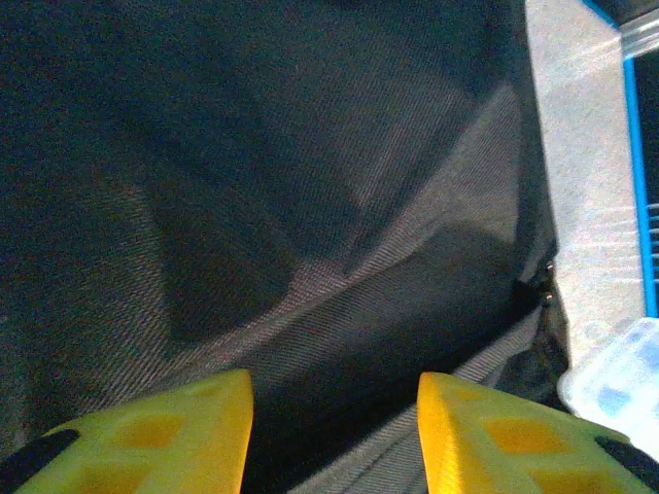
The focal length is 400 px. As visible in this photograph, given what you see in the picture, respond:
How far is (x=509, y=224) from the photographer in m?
0.171

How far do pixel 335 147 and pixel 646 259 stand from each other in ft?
2.154

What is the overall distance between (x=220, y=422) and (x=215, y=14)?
99 mm

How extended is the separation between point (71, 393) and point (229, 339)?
3.5 cm

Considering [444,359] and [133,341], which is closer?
[133,341]

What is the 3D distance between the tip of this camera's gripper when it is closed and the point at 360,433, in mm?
41

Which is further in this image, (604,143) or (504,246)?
(604,143)

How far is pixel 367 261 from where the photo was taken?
125mm

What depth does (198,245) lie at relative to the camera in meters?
0.095

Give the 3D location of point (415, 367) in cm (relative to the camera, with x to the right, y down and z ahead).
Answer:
(3.1, 4.4, 14.5)

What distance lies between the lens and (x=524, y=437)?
0.069 m

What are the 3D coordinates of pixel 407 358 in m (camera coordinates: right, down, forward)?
(0.028, 0.040, 0.144)

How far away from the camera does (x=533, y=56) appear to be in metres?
0.403

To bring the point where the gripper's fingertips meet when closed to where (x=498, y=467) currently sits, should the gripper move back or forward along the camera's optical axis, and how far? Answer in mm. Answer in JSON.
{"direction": "back", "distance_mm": 38}

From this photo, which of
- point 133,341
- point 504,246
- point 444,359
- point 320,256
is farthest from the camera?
point 504,246

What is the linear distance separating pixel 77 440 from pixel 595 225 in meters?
0.532

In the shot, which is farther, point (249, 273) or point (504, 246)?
point (504, 246)

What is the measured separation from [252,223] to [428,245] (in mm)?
73

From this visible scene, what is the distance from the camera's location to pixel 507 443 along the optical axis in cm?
6.9

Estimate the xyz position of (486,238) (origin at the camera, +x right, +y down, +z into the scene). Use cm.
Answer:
(6.5, -0.3, 16.5)

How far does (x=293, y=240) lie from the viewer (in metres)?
0.107

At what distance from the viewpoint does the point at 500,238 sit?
170 millimetres

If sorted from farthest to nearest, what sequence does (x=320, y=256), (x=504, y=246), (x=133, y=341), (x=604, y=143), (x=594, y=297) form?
(x=604, y=143)
(x=594, y=297)
(x=504, y=246)
(x=320, y=256)
(x=133, y=341)

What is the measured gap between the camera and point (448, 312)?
15.5cm

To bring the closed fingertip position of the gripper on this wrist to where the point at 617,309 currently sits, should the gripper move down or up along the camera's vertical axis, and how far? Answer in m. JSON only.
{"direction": "down", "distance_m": 0.041}

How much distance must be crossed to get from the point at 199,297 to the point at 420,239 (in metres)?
0.082

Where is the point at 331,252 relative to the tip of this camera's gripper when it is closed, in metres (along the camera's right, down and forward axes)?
(-0.001, -0.032, 0.021)
